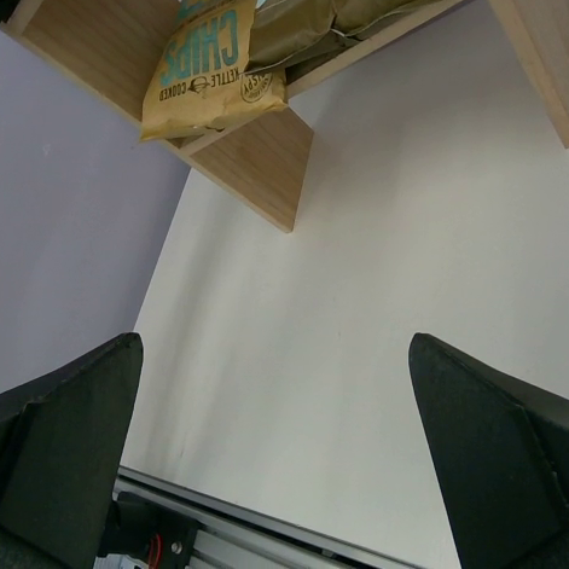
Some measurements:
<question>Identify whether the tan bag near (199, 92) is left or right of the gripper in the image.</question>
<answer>left</answer>
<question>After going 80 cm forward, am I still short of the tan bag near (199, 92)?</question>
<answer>no</answer>
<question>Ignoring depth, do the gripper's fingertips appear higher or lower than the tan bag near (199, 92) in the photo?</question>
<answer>lower</answer>
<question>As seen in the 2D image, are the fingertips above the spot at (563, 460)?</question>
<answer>yes</answer>
